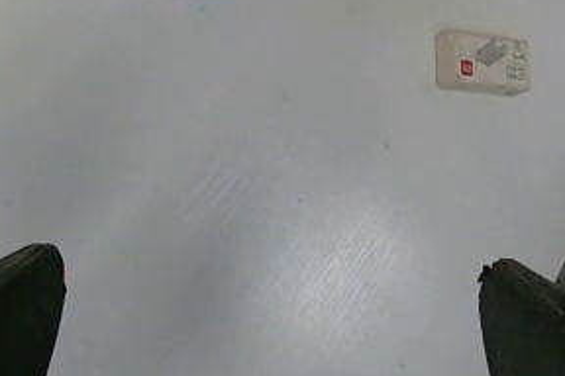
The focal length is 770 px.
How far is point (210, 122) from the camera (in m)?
0.367
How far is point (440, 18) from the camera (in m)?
0.437
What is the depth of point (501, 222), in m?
0.440
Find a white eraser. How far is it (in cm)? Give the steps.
Pixel: (487, 63)
Edges: (479, 90), (485, 33)
Apparent span = sqrt((485 - 479)^2 + (90 - 33)^2) = 57 px
Actual span: about 3.2 cm
Distance from the camera = focal length * actual span / apparent span = 770 * 3.2 / 57 = 43.2 cm
